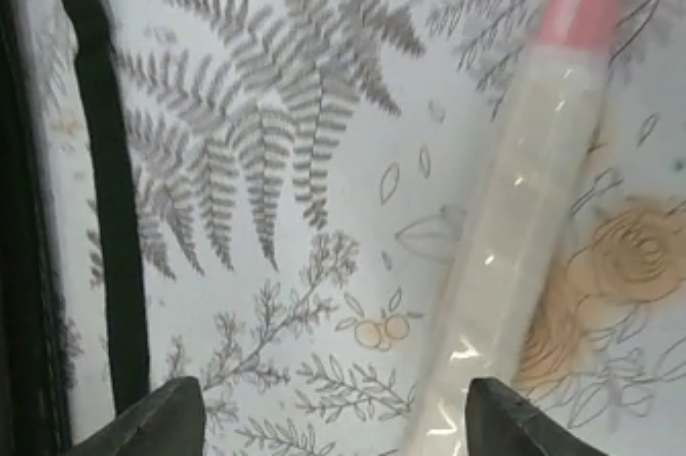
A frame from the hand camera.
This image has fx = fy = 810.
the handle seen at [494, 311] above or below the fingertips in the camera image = Above.
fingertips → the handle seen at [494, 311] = 0.085 m.
